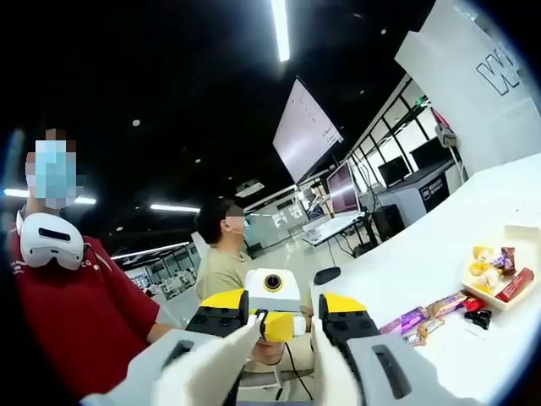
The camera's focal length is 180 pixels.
Depth to the point at 286,197, please.
It's about 456cm away.
I'd like the distance from the camera to the point at 407,125.
Its depth is about 282cm.
The point at 281,205: less than 900cm from camera? Yes or no?
yes
How much further from the lens than the point at 296,90 is the point at 297,144?
Around 24cm, I think.
how far is the point at 286,197 from the point at 412,201 in real life
roughly 316cm
Report the depth value at the point at 140,233.
It's 349cm away.
depth from camera for the point at 412,201
Estimated at 183cm.
